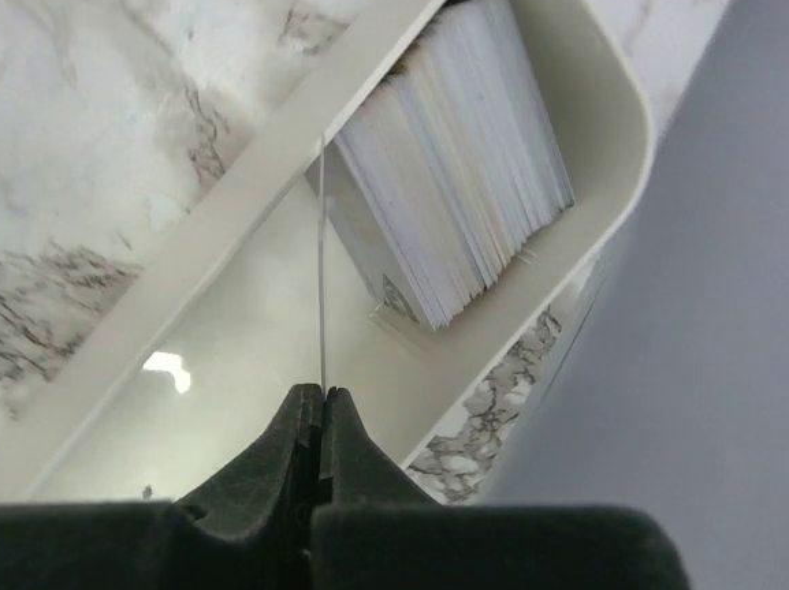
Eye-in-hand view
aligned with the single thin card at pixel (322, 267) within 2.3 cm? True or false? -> False
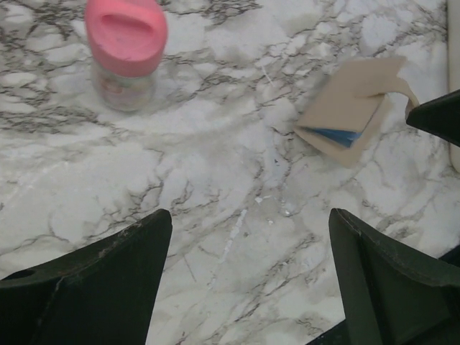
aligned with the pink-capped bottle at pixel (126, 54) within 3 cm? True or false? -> False
